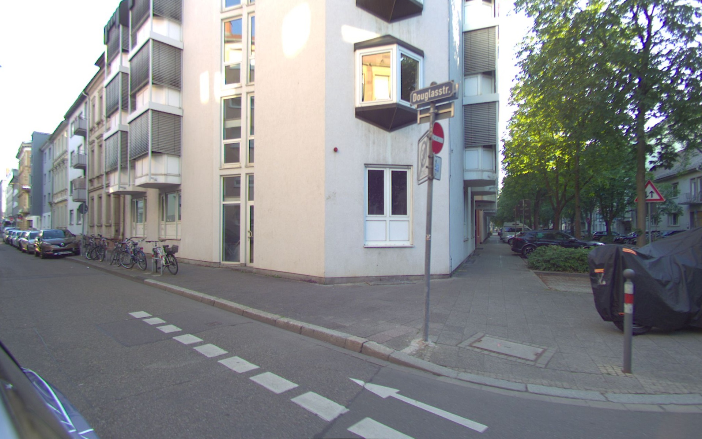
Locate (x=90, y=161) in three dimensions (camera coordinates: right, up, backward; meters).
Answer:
(-20.09, 4.31, -28.72)

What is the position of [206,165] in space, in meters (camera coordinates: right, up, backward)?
(-5.35, 1.95, -14.03)

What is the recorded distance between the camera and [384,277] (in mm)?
9471

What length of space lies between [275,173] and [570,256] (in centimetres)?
997

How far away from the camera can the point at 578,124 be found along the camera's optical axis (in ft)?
38.5

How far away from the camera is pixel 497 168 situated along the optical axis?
1384 centimetres

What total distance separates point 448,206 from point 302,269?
4.26 m

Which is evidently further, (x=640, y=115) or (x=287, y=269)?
(x=640, y=115)

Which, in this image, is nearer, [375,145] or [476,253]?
[375,145]

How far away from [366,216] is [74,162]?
30.6 m

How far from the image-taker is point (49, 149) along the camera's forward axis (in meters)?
44.9

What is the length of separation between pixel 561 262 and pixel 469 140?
544cm

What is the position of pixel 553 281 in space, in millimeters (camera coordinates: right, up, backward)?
(6099, -1784, -10686)

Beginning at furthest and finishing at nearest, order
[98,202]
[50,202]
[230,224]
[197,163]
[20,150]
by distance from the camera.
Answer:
[20,150], [50,202], [98,202], [230,224], [197,163]

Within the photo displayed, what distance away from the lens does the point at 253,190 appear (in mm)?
11451

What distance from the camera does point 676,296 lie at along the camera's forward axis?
15.9ft

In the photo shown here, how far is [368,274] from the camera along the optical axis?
9.41 m

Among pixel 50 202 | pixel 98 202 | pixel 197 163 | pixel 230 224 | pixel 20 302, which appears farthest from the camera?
pixel 50 202

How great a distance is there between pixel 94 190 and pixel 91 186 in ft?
6.54

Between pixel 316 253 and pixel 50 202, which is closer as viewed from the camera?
pixel 316 253

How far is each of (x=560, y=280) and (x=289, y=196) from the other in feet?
27.6

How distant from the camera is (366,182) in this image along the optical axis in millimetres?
9539

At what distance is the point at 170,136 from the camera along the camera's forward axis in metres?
15.5
